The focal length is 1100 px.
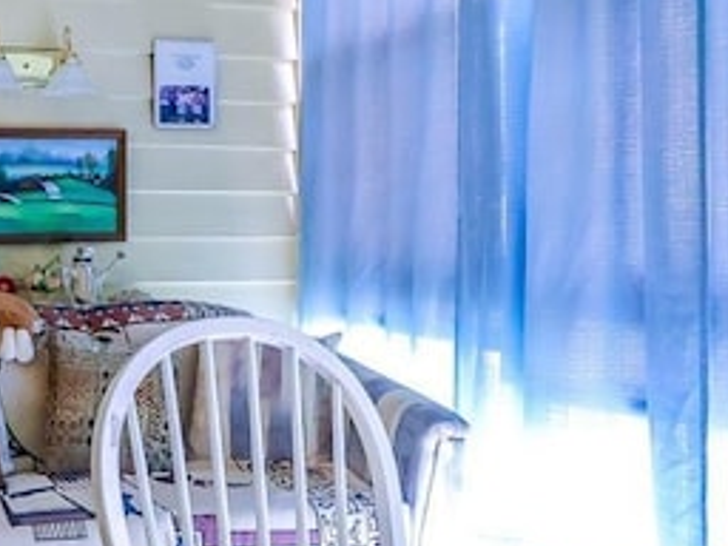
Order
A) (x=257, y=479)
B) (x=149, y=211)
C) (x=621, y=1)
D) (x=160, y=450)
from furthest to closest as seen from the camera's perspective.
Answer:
(x=149, y=211) → (x=160, y=450) → (x=621, y=1) → (x=257, y=479)

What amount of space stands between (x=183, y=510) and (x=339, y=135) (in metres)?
2.43

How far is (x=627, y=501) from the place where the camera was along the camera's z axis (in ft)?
8.37

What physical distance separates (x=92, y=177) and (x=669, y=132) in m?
2.11

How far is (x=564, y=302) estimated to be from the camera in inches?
103

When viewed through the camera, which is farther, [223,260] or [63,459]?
[223,260]

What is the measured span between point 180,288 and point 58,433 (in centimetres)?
106

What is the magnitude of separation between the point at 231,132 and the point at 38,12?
837mm

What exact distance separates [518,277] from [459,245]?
26 cm

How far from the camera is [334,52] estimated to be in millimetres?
3801

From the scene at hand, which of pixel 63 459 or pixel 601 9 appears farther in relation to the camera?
pixel 63 459

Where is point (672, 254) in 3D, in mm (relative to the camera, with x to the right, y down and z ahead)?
(609, -40, 2351)

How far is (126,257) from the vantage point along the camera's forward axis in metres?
3.89

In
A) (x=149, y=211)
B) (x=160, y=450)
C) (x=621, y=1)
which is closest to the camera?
(x=621, y=1)

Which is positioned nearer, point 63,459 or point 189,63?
point 63,459

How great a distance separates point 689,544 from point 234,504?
39.1 inches

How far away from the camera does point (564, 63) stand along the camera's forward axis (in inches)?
104

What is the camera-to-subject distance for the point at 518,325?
2.81m

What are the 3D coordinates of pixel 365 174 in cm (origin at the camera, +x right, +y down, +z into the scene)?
(0, -32, 362)

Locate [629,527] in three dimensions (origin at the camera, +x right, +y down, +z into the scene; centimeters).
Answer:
(56, 55, 254)

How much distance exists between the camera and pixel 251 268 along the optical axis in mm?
4140

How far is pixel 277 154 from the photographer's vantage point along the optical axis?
416 centimetres

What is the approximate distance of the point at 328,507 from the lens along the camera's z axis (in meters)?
2.62
